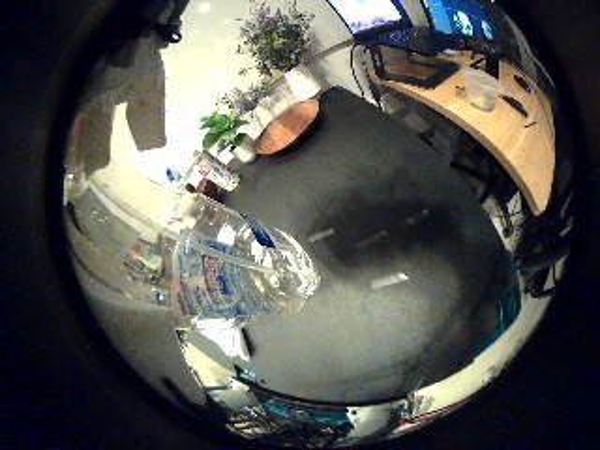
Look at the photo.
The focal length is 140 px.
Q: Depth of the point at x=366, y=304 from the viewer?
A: 15cm.
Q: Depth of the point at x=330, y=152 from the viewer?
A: 33cm.
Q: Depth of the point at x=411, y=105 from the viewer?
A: 69cm.
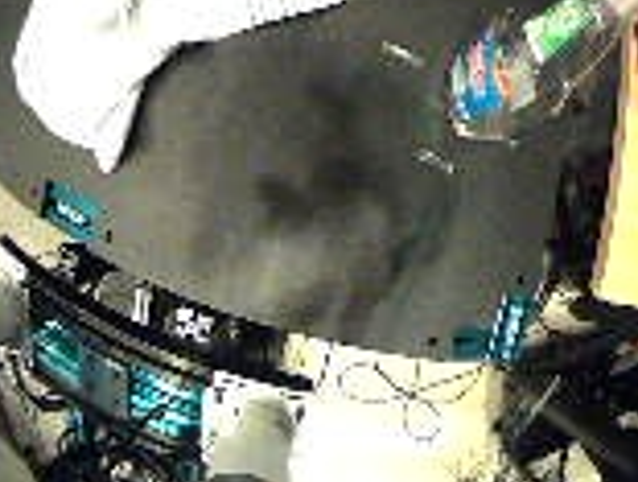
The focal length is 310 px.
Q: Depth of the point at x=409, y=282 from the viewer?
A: 32cm.
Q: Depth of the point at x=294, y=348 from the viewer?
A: 120cm.
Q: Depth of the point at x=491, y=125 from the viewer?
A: 24cm.
